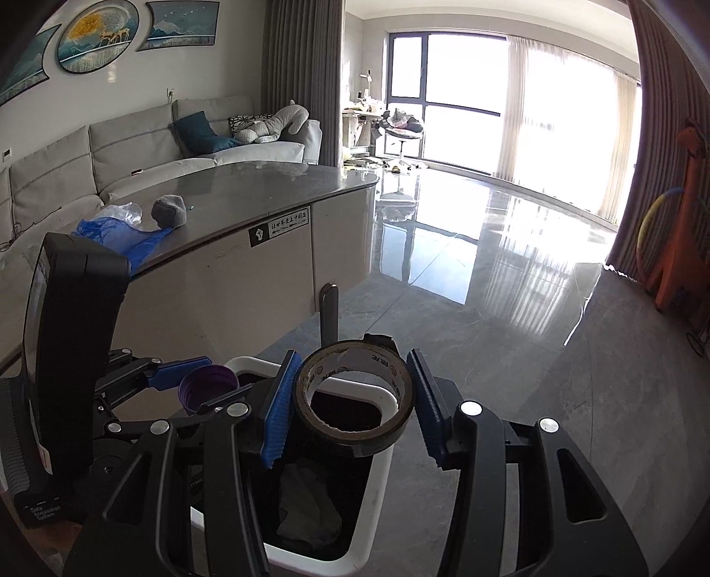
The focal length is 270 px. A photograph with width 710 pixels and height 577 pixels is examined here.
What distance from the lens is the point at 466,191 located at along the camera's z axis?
98.51 inches

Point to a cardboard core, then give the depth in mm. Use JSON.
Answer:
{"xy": [355, 400], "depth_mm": 265}

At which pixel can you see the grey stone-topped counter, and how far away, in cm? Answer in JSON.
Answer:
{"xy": [284, 187], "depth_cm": 48.8}

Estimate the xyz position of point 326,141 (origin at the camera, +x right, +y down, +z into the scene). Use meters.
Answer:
(-0.245, -1.301, 2.099)

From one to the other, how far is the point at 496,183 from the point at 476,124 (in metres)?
0.859

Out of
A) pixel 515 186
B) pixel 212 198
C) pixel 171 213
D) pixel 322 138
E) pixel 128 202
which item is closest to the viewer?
pixel 171 213

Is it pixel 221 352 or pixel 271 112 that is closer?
pixel 221 352

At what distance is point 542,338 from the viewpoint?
2.415 ft

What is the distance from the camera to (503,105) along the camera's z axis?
243.4cm

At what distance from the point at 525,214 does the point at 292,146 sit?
2080 millimetres

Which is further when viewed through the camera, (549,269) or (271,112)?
(271,112)

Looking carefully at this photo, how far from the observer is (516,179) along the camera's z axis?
113.43 inches

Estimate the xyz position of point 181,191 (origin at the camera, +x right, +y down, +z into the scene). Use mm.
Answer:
(-417, -243, 529)

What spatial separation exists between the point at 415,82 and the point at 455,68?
0.651 metres

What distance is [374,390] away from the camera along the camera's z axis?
270 mm

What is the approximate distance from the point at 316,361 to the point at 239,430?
0.161 ft

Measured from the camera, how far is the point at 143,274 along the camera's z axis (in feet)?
0.789

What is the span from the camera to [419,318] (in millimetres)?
822

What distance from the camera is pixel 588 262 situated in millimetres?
1314
